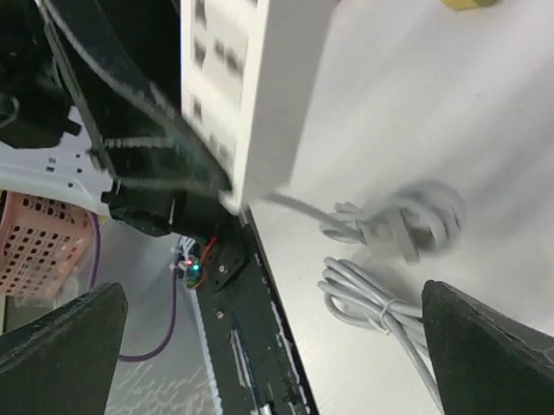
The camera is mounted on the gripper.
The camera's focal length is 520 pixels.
### Which is the more faraway one, the surface at (x=199, y=367) or the surface at (x=166, y=108)?
The surface at (x=199, y=367).

### Work out how far the surface at (x=296, y=110) is from the camera's viewpoint.
About 20.3 cm.

### is the camera less than 30 cm away from the surface at (x=365, y=113)
Write 1 for yes and 0 for no.
0

### Distance, the surface at (x=296, y=110) to the surface at (x=199, y=367)?
About 46.9 cm.

### Looking from the camera, how much further away is the surface at (x=262, y=379) than the surface at (x=260, y=69)?
About 33.4 cm.

